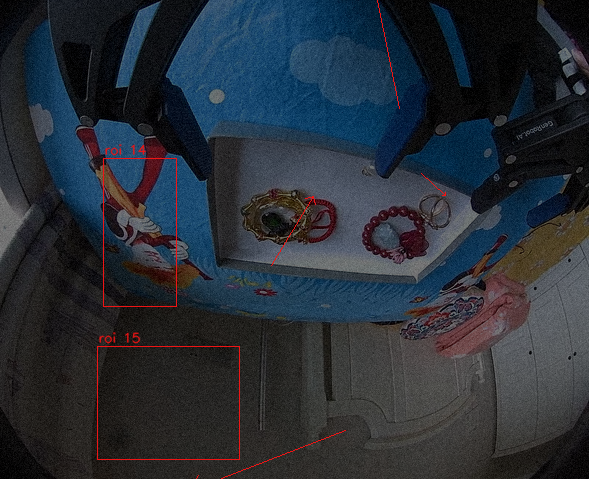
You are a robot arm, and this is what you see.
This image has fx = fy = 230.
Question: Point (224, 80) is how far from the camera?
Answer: 135 millimetres

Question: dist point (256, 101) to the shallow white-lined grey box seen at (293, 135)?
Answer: 41 millimetres

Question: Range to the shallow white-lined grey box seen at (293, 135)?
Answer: 156 millimetres

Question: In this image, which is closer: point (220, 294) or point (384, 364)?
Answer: point (220, 294)

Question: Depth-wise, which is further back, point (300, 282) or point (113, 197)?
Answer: point (300, 282)

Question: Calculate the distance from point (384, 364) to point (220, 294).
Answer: 840 millimetres

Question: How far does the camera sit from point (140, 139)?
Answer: 164 millimetres

